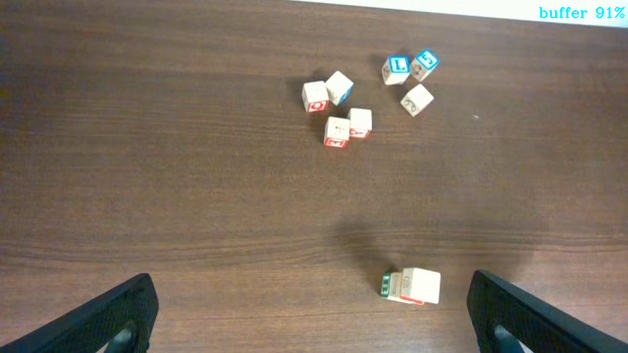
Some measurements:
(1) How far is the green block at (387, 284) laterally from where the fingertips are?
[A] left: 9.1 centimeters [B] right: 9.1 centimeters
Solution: B
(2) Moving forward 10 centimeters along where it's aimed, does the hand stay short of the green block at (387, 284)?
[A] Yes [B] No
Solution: A
